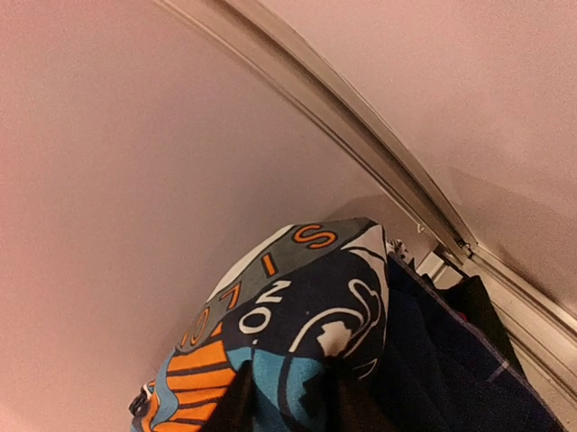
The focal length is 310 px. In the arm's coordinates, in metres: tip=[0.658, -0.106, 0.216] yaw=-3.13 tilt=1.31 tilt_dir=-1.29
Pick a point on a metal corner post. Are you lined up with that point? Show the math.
Metal corner post: pixel (379, 172)
Going straight down, the gripper lands at: (293, 373)
Offset right in the picture ≈ 0.022 m
Offset up in the picture ≈ 0.149 m
Picture right, in the arm's axes = (cos(yaw), sin(yaw)) = (cos(-3.13), sin(-3.13)) = (-1.000, -0.012)
Picture up, in the arm's axes = (-sin(yaw), cos(yaw)) = (0.012, -1.000)
Move = offset right * picture right + offset up * picture up = 0.022 * (-1.000, -0.012) + 0.149 * (0.012, -1.000) = (-0.020, -0.149) m
New position = tip + move = (0.658, -0.106) + (-0.020, -0.149) = (0.638, -0.255) m
Distance to move = sqrt((-0.020)^2 + (-0.149)^2) = 0.150 m
Lined up (within 0.02 m)? 0.150 >= 0.02, so no
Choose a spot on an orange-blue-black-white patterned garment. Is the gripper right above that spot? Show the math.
Orange-blue-black-white patterned garment: pixel (271, 315)
Going straight down, the gripper lands at: (293, 373)
Offset right in the picture ≈ 0.012 m (as if seen from straight overhead; perspective puts the point's pixel left of the landing spot)
Offset up in the picture ≈ 0.012 m
Picture right, in the arm's axes = (cos(yaw), sin(yaw)) = (cos(-3.13), sin(-3.13)) = (-1.000, -0.012)
Picture up, in the arm's axes = (-sin(yaw), cos(yaw)) = (0.012, -1.000)
Move = offset right * picture right + offset up * picture up = 0.012 * (-1.000, -0.012) + 0.012 * (0.012, -1.000) = (-0.012, -0.012) m
New position = tip + move = (0.658, -0.106) + (-0.012, -0.012) = (0.646, -0.118) m
Distance to move = sqrt((-0.012)^2 + (-0.012)^2) = 0.017 m
Lined up (within 0.02 m)? 0.017 < 0.02, so yes
